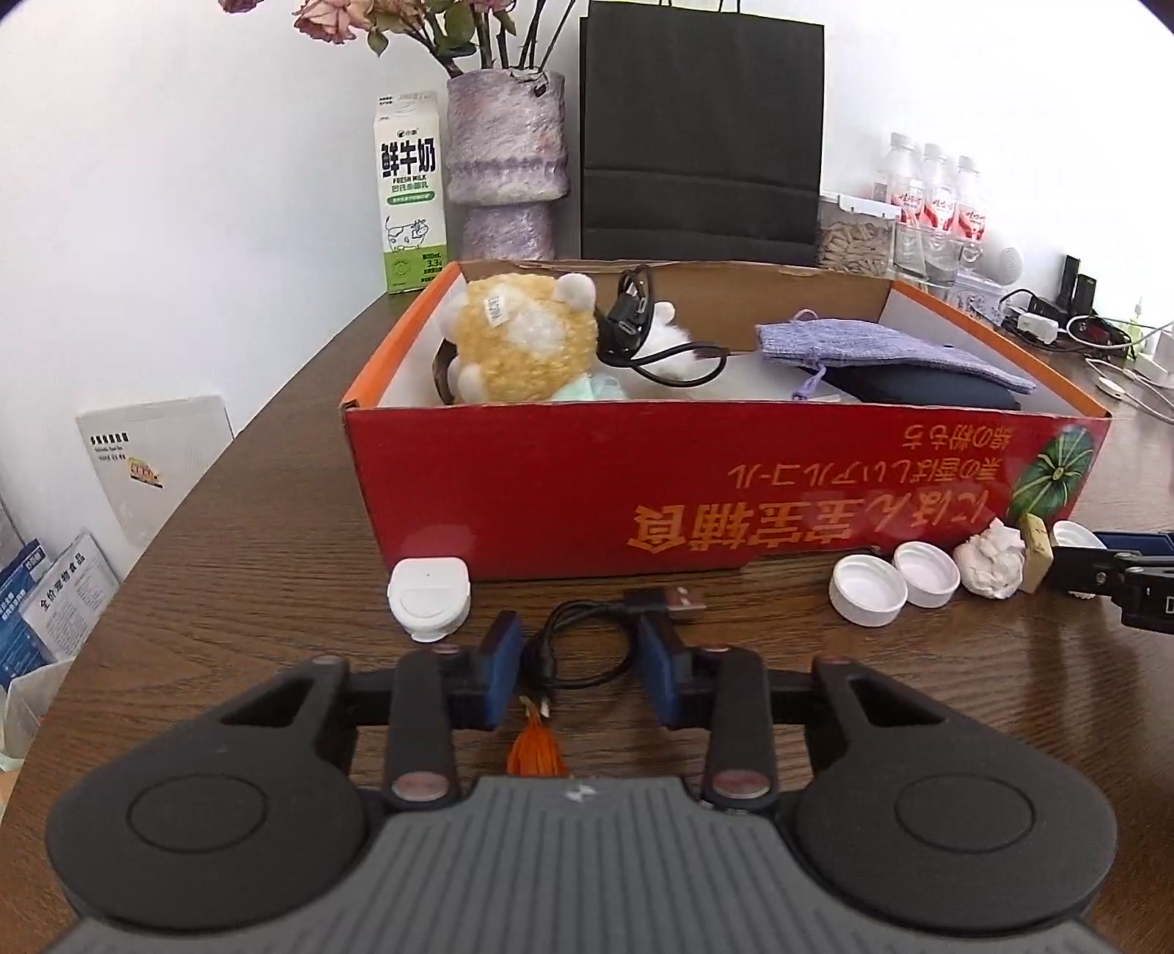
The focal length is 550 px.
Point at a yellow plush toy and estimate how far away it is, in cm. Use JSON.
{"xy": [523, 332], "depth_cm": 18.6}
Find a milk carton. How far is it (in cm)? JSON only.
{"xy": [413, 240], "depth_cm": 54.2}
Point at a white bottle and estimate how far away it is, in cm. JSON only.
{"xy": [972, 203], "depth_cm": 54.0}
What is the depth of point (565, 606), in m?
0.180
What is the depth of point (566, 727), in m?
0.147
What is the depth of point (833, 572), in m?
0.184
